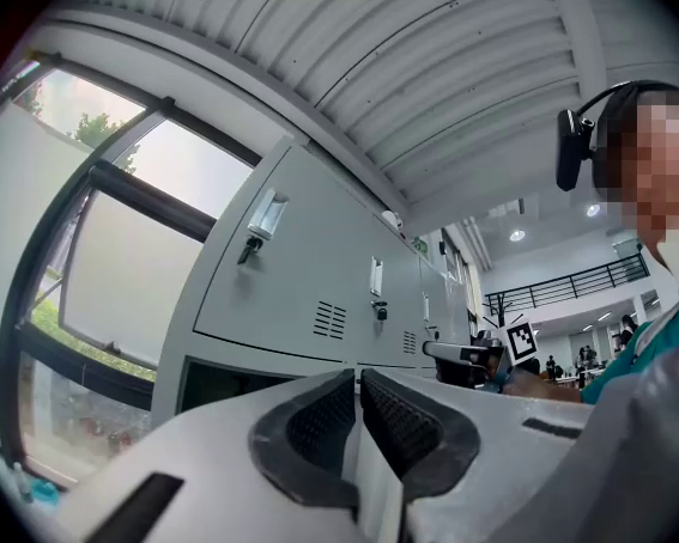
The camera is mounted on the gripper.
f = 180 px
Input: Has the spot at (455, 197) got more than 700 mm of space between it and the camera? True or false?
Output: true
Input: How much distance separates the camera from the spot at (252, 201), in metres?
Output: 0.285 m
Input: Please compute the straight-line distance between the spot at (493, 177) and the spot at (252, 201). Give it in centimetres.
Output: 173.9 cm
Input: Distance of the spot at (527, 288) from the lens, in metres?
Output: 4.147 m
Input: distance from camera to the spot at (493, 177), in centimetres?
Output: 108.7 cm
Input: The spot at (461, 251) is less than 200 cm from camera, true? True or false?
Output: false
